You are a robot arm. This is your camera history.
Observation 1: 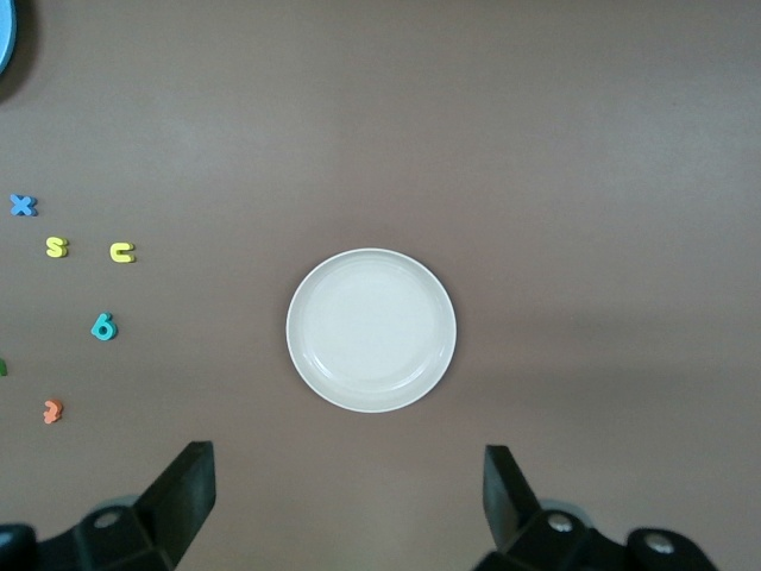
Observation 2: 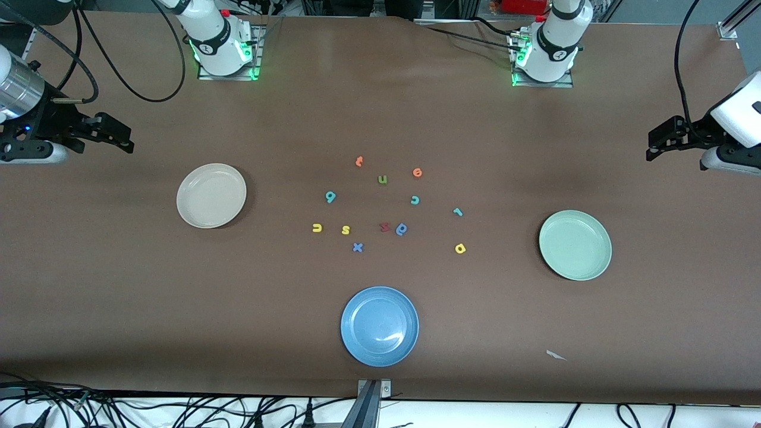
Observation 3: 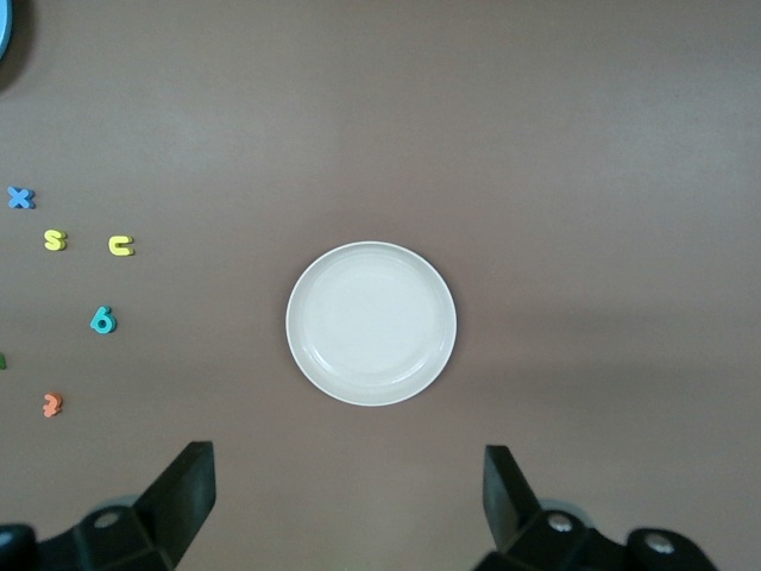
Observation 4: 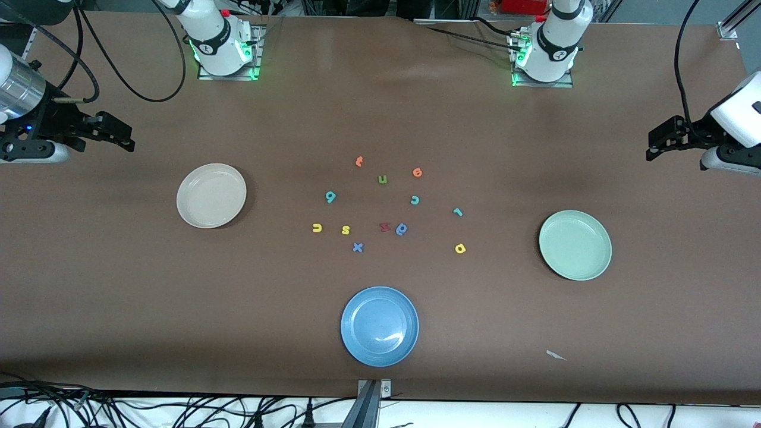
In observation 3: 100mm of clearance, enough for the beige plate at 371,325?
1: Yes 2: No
2
